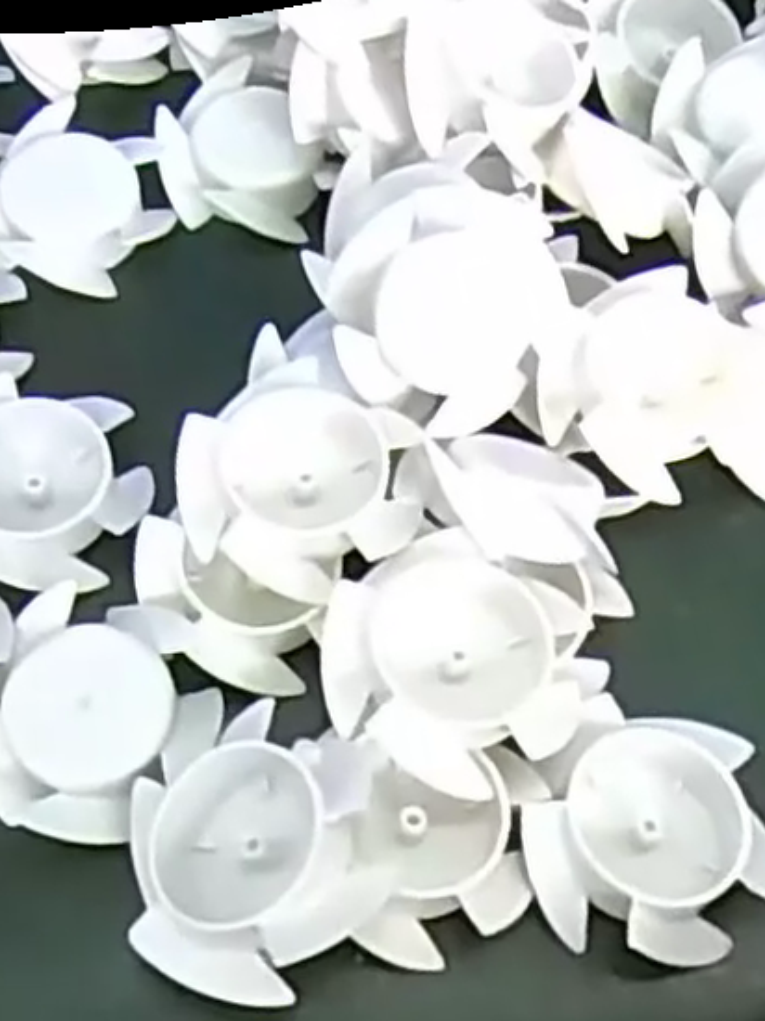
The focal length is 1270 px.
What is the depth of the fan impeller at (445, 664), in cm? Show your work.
Edges: (334, 592), (572, 736)
True size: about 4.4 cm
Size in pixels = sqrt((572 - 334)^2 + (736 - 592)^2) = 278 px
Distance from the camera = focal length * true size / size in pixels = 1270 * 4.4 / 278 = 20.1 cm
